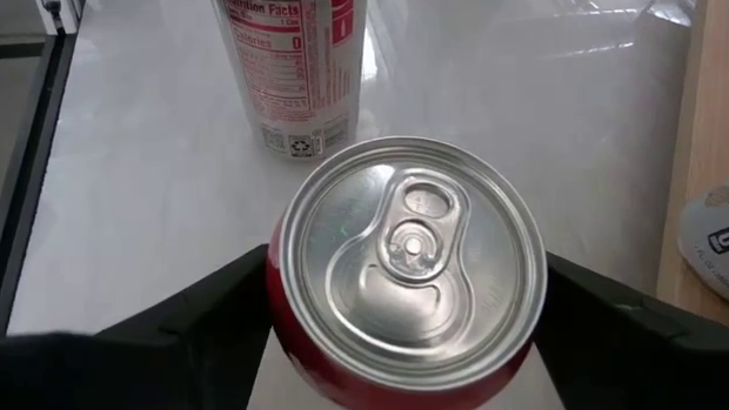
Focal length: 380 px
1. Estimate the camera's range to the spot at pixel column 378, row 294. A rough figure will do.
3 in.
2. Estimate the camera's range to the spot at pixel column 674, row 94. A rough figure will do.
11 in.
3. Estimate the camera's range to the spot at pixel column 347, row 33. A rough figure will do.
6 in.
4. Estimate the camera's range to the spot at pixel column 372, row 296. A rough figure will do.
3 in.
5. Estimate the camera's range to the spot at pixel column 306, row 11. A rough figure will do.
5 in.
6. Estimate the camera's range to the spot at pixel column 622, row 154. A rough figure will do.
10 in.
